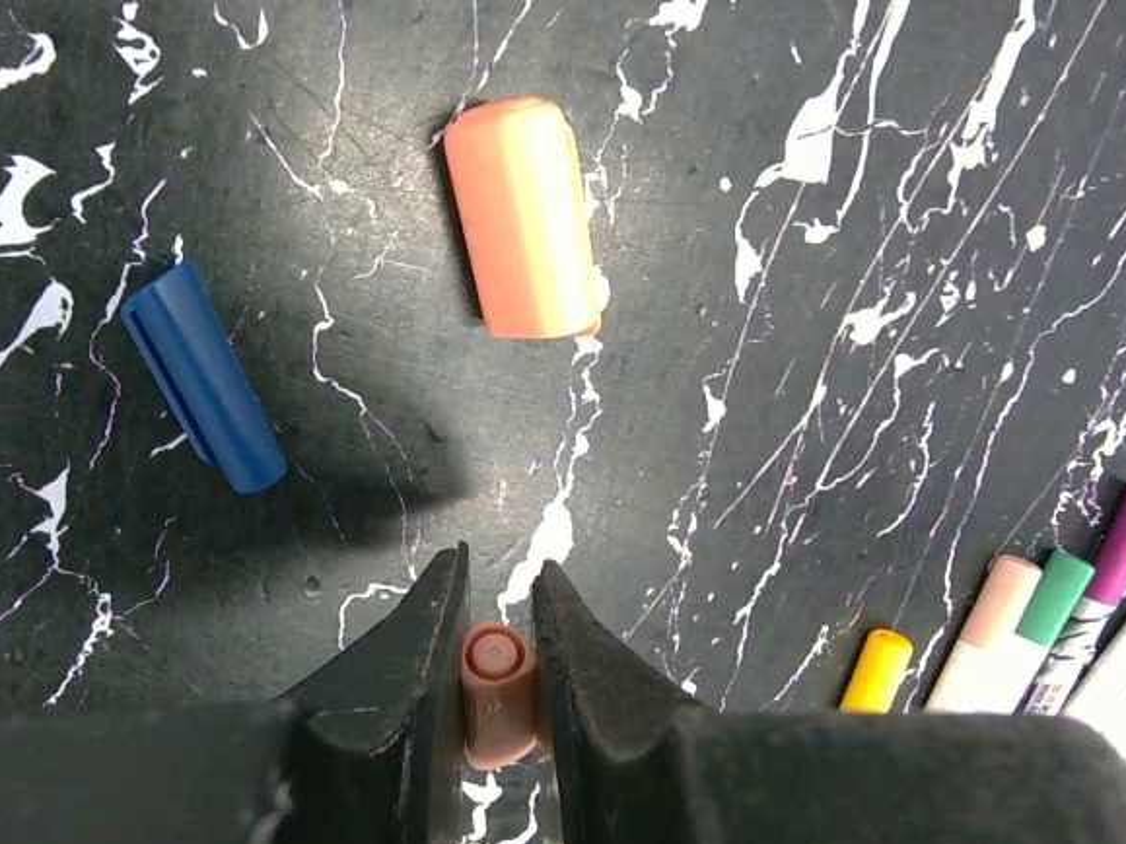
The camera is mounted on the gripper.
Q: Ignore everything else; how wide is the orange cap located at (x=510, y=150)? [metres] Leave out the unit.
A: 0.022
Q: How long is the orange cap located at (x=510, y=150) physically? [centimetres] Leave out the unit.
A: 3.9
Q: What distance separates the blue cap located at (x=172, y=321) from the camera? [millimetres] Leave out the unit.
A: 126
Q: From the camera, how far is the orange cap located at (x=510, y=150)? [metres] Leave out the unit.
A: 0.126
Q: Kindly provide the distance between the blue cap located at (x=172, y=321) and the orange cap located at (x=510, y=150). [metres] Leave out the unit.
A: 0.063
